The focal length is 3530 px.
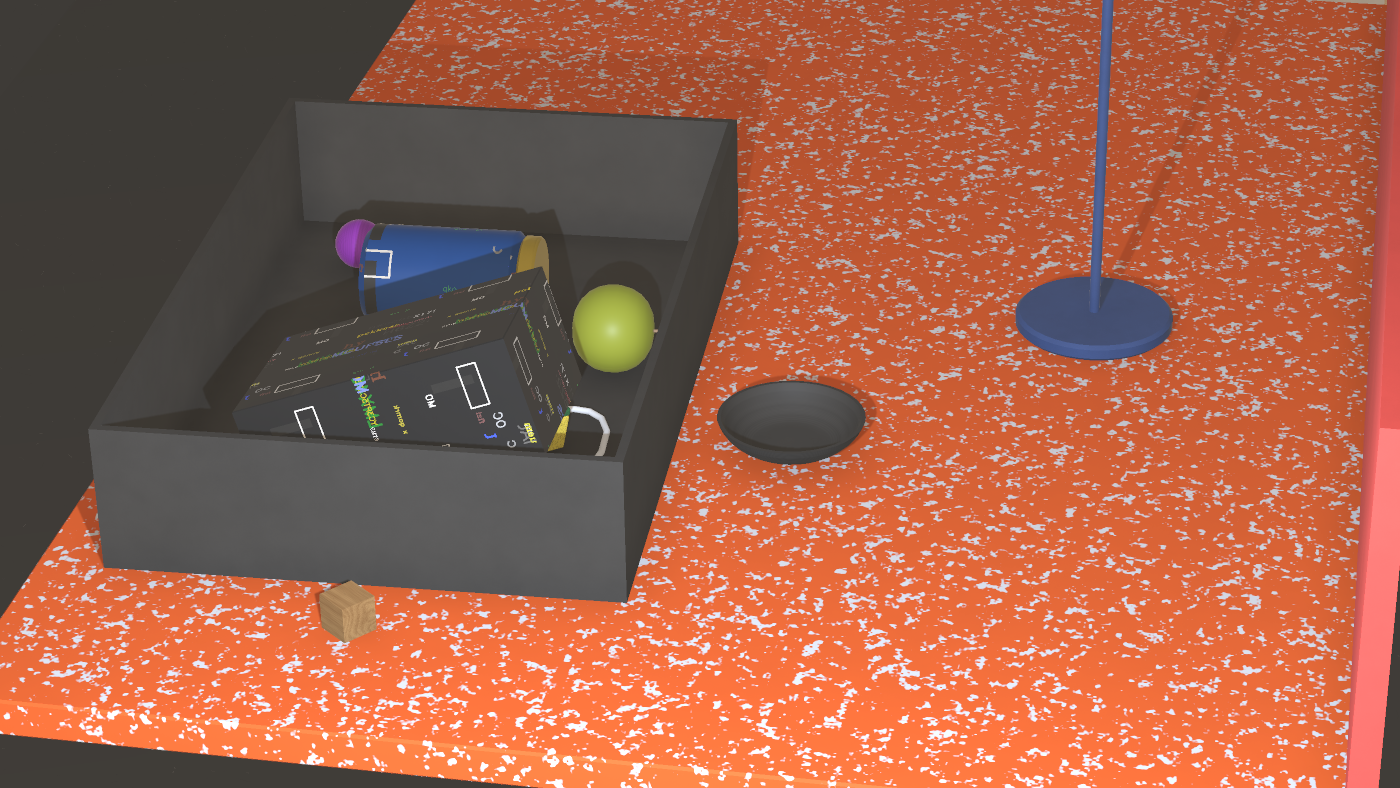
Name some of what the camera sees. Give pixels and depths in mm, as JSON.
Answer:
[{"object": "bowl", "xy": [791, 421], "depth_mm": 2836}, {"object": "block", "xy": [348, 611], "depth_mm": 2557}]

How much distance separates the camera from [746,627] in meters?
2.578

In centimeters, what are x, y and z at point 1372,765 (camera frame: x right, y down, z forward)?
(43.9, 24.2, 230.5)

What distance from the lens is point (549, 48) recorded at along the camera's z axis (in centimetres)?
351.4

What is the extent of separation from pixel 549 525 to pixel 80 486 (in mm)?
1818

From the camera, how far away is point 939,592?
8.582 feet

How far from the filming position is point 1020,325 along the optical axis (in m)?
2.963

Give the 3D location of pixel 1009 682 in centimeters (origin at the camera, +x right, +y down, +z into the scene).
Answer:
(22.0, 20.5, 251.0)

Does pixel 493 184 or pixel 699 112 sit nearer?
pixel 493 184

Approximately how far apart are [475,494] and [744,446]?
268 mm

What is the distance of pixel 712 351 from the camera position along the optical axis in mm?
2951

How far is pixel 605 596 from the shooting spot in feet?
8.560

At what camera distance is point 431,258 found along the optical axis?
293.7 cm

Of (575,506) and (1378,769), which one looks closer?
(1378,769)

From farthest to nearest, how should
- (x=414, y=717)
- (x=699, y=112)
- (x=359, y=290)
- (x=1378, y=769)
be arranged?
(x=699, y=112), (x=359, y=290), (x=414, y=717), (x=1378, y=769)

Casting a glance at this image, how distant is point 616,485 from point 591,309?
0.345 metres

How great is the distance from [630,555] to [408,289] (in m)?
0.431

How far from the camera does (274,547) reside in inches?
103.60
